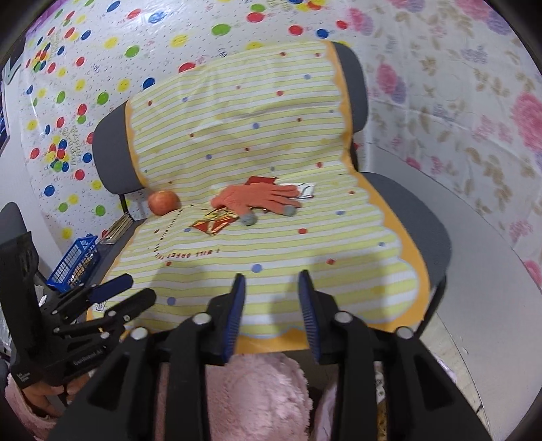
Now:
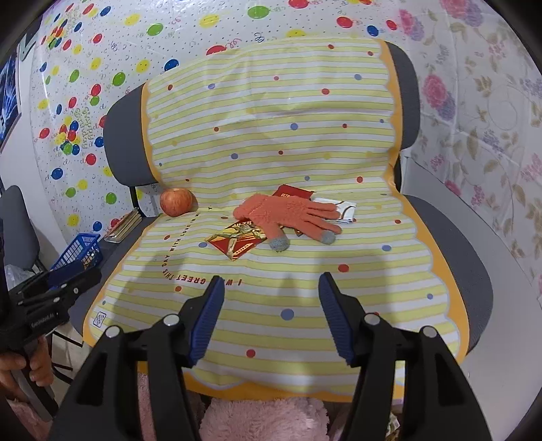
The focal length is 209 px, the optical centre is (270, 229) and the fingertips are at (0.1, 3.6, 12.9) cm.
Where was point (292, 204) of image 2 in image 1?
[259, 189]
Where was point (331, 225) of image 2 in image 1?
[291, 201]
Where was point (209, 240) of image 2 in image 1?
[192, 225]
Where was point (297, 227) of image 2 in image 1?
[263, 206]
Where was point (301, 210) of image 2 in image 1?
[266, 193]
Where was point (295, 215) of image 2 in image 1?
[261, 197]
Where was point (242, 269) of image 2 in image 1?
[219, 241]
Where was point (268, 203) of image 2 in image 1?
[239, 191]
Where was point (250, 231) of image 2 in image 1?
[225, 214]
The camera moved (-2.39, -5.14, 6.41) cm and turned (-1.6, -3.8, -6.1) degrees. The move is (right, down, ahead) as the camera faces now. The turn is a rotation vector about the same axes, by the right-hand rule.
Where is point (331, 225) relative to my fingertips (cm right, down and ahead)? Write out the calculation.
In image 1: (291, 201)
Lens distortion: small
Corrected for the turn = (291, 201) rotated by (1.6, 3.8, 6.1) degrees = (308, 198)
Shift in y = 198 - 225 = -27 px
Pixels from centre = 198 - 229 = -31 px
Depth = (focal length · move down - pixels from centre · move ahead) / shift = (209 · (-5.14) - (-31) · 6.41) / (-27) = (-1074.26 - (-198.71)) / (-27) = -875.55 / (-27) = 32.4 cm
Right of the camera ≈ 9.6 cm
Down from the camera ≈ -0.5 cm
Offset = (right, down, depth) - fingertips = (9.6, -0.5, 32.4) - (0.1, 3.6, 12.9) = (9.5, -4.1, 19.5) cm
If I closed now, would that point be between the fingertips? no
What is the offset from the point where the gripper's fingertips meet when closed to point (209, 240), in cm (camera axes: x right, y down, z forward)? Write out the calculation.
In image 1: (192, 225)
Lens distortion: small
Corrected for the turn = (192, 225) rotated by (1.6, 3.8, 6.1) degrees = (208, 212)
Shift in y = 212 - 240 = -28 px
Pixels from centre = 212 - 229 = -17 px
Depth = (focal length · move down - pixels from centre · move ahead) / shift = (209 · (-5.14) - (-17) · 6.41) / (-28) = (-1074.26 - (-108.97)) / (-28) = -965.29 / (-28) = 34.5 cm
Right of the camera ≈ -10.4 cm
Down from the camera ≈ 1.9 cm
Offset = (right, down, depth) - fingertips = (-10.4, 1.9, 34.5) - (0.1, 3.6, 12.9) = (-10.5, -1.7, 21.6) cm
If I closed now, would that point be between the fingertips? no
